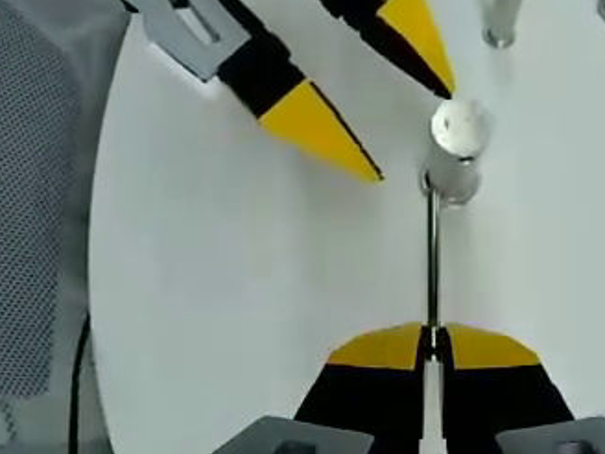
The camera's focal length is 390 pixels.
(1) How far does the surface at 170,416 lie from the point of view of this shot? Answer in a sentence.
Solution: The camera is separated from the surface at 170,416 by 0.194 meters.
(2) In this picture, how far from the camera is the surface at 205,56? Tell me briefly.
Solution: The depth of the surface at 205,56 is 0.116 meters.
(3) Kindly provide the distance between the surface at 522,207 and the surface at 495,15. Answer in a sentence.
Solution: The actual distance between the surface at 522,207 and the surface at 495,15 is close to 0.094 meters.
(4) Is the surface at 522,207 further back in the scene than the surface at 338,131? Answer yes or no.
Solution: Yes.
